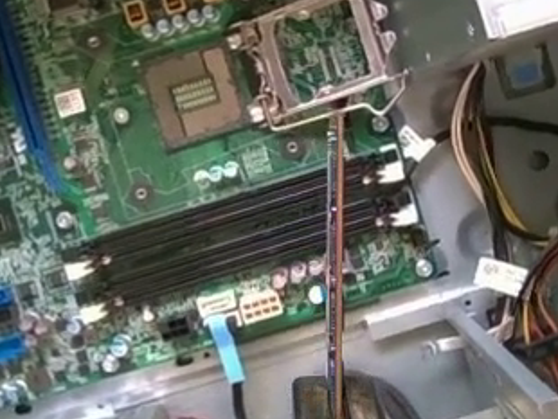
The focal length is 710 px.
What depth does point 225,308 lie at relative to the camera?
1.106ft

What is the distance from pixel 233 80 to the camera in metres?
0.33

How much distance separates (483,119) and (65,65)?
199 mm

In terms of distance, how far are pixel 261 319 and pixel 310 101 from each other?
10.3 centimetres

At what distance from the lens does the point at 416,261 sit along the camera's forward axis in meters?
0.34

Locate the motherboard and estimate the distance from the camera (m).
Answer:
(71,87), 0.337 m

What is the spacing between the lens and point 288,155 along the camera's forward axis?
33.8 cm

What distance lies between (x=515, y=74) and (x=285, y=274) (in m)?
0.15

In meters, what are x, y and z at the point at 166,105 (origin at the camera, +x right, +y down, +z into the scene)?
(-0.053, -0.049, 0.335)

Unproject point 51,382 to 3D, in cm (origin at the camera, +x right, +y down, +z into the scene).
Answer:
(-11.0, 8.3, 34.6)

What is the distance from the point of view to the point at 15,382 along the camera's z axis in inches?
13.69

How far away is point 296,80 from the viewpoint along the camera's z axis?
334 mm

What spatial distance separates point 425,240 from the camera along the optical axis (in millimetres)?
340

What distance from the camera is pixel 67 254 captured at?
12.74 inches

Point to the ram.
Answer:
(333, 265)

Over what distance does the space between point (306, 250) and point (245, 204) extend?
1.42 inches
